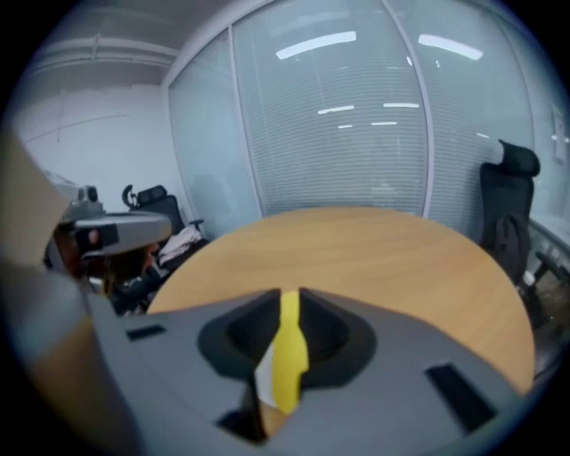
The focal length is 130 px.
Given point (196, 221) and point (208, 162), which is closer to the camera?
point (208, 162)

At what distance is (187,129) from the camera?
0.977m

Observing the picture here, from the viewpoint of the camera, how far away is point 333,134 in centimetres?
60.1

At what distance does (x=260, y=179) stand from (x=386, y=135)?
2.636 feet

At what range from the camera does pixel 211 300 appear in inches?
10.02

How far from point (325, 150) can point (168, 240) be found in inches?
67.76

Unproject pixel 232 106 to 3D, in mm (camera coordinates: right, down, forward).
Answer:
(-388, -855, 730)

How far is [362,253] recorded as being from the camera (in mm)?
330

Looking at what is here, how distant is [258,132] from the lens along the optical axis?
2.495ft

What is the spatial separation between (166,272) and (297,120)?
1.602 meters

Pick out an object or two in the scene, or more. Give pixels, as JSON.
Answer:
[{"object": "cob", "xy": [289, 351]}]

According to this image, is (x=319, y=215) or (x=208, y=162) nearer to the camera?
(x=319, y=215)

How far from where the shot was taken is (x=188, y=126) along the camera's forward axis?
954mm

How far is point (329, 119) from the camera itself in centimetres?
57.4

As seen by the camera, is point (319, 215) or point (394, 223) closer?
point (394, 223)

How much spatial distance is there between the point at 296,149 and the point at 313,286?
735mm

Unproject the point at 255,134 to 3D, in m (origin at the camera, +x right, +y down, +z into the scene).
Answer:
(-0.213, -0.610, 0.775)

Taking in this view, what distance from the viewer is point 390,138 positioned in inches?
19.26
